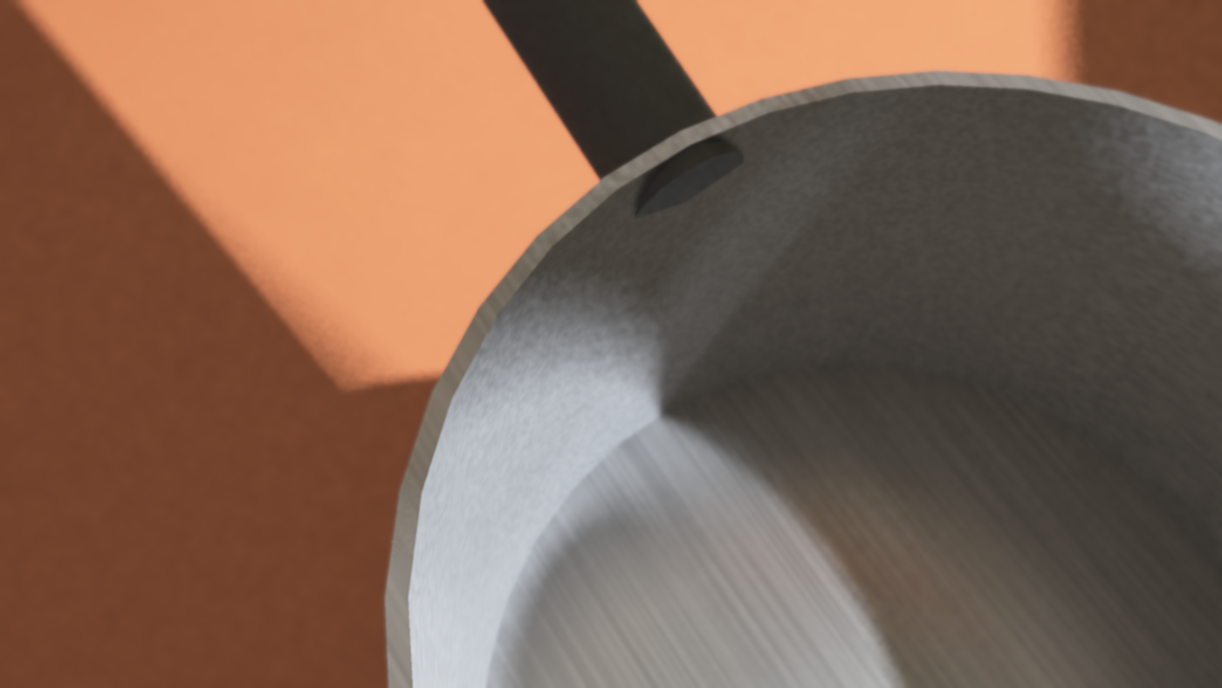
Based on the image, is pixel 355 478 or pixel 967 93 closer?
pixel 967 93

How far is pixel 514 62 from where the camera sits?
326 mm

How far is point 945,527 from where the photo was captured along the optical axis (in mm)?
262

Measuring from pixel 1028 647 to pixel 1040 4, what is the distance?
0.179 meters

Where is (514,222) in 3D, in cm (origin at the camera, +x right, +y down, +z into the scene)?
(-2.3, -2.9, 30.2)

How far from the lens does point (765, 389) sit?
277mm

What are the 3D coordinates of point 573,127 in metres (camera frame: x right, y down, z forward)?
(-0.006, -0.035, 0.206)

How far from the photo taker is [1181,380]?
0.242 metres

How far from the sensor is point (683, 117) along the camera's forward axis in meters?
0.198

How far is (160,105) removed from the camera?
0.317 meters

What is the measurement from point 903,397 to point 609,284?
0.094 meters

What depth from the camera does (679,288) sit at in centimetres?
23.1

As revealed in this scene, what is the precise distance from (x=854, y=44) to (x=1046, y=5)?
0.182ft

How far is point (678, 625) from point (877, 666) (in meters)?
0.040

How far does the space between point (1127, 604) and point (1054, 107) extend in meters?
0.109

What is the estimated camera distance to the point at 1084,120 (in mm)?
205

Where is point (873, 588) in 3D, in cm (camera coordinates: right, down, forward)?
(5.3, 5.0, 25.5)

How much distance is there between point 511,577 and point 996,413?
112mm

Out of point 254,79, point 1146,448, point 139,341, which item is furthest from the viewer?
point 254,79

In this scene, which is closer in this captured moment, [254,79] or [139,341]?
[139,341]

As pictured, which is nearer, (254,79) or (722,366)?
(722,366)

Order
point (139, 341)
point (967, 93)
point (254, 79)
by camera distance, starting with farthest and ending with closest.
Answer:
point (254, 79)
point (139, 341)
point (967, 93)

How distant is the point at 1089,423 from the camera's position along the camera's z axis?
270 millimetres
